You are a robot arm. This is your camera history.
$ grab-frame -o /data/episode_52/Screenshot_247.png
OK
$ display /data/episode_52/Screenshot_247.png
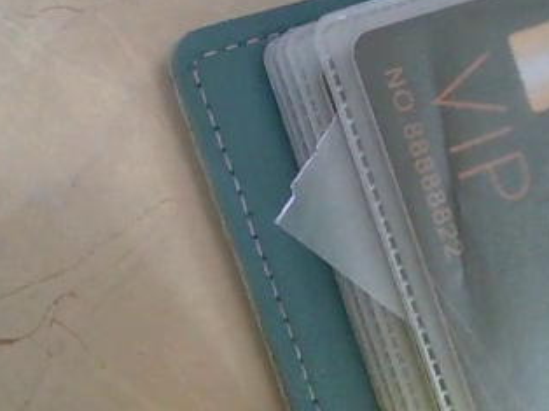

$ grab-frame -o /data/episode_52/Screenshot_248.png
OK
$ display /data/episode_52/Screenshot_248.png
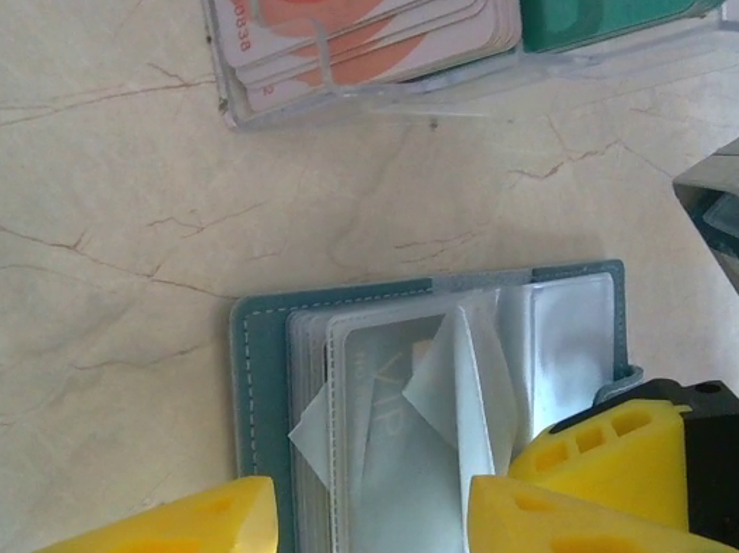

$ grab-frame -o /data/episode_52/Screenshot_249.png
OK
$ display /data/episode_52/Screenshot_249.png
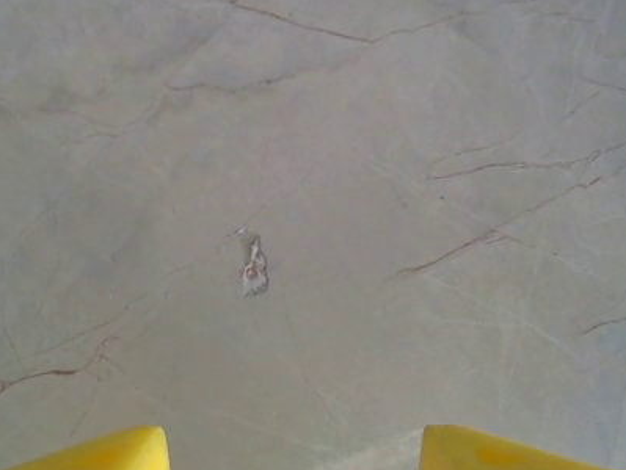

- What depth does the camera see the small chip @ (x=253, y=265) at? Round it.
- 12 centimetres
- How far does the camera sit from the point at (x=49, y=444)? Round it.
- 11 centimetres
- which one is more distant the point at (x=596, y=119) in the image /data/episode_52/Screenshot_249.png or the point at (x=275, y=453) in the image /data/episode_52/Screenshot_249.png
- The point at (x=596, y=119) in the image /data/episode_52/Screenshot_249.png
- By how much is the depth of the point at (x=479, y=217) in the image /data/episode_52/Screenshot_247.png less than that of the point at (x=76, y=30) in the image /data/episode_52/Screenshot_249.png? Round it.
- 2 centimetres
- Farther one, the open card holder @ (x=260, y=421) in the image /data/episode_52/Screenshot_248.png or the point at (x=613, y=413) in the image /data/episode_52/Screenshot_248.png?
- The point at (x=613, y=413) in the image /data/episode_52/Screenshot_248.png
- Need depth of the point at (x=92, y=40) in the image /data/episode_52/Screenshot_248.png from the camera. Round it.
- 10 centimetres
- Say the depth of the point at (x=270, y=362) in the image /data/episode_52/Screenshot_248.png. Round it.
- 12 centimetres
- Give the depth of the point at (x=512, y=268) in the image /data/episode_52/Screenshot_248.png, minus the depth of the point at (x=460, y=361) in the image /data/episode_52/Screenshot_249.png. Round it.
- 4 centimetres
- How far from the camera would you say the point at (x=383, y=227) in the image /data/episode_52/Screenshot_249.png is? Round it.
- 13 centimetres
